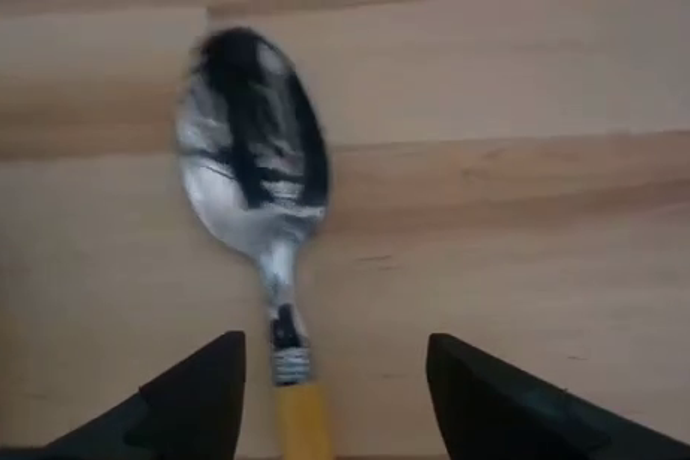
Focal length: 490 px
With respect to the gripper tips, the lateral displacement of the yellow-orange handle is 0.7 centimeters to the left.
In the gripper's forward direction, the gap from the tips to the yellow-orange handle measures 2.3 centimeters.
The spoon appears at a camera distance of 14.4 centimeters.
